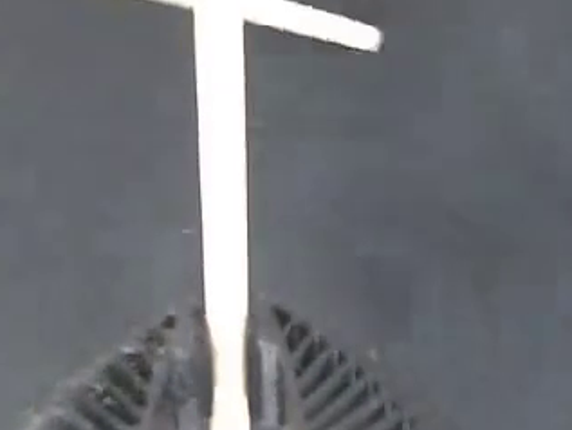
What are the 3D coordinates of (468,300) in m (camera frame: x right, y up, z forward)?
(0.049, -0.023, 0.220)

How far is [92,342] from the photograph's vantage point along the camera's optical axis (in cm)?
19.4

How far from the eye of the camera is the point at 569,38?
0.211 metres

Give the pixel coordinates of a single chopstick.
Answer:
(217,65)

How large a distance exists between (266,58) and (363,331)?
0.246 feet

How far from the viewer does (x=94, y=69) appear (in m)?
0.181

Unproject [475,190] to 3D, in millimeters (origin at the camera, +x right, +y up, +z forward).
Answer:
(49, 6, 213)

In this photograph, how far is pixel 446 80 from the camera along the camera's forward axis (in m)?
0.204

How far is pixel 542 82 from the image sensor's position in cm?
21.1

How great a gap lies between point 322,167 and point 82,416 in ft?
0.362

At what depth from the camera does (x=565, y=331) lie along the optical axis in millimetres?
231

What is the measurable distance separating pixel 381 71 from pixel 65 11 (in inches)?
2.94

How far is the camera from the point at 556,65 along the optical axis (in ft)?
0.694

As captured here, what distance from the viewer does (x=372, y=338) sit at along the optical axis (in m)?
0.215

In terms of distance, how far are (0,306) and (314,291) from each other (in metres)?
0.075
